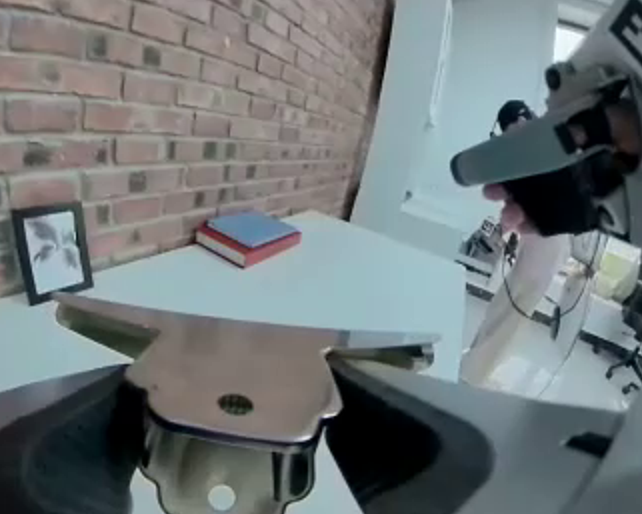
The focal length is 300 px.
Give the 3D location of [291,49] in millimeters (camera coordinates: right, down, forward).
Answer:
(-58, -592, 749)

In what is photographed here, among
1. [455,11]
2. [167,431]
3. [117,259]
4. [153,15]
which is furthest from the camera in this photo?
[455,11]

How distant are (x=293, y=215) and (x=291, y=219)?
9.0 centimetres

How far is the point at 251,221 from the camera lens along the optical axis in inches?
30.36

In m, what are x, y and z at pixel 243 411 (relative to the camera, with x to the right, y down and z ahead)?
(-0.017, 0.038, 0.069)

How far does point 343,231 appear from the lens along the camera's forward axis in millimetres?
1071

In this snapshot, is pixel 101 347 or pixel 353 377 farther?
pixel 101 347

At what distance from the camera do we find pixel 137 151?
17.46 inches

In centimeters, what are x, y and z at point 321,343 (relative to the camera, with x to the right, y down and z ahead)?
(0.1, 2.9, 10.2)

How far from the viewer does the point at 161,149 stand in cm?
49.1

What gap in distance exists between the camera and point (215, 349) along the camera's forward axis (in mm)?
85

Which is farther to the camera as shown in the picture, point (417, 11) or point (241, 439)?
point (417, 11)

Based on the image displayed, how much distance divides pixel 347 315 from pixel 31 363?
1.667 ft

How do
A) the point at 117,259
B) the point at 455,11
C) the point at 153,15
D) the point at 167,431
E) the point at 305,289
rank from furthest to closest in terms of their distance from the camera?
the point at 455,11 → the point at 305,289 → the point at 117,259 → the point at 153,15 → the point at 167,431

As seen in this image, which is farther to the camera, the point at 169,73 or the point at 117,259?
the point at 117,259

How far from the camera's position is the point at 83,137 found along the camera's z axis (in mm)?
342

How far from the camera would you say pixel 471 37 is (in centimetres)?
226.3

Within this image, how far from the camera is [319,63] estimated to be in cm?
91.8

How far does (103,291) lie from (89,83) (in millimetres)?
341

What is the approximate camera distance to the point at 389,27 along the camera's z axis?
59.09 inches

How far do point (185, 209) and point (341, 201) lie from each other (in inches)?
44.15

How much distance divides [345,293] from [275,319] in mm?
200

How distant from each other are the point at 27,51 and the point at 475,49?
3.131 meters
